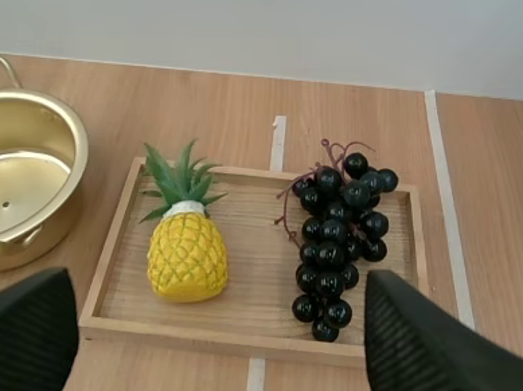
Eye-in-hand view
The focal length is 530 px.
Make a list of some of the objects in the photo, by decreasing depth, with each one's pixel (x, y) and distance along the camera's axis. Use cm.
- black grape bunch: [344, 229], 40.9 cm
- wooden tray: [252, 316], 40.6 cm
- yellow toy pineapple: [187, 255], 37.4 cm

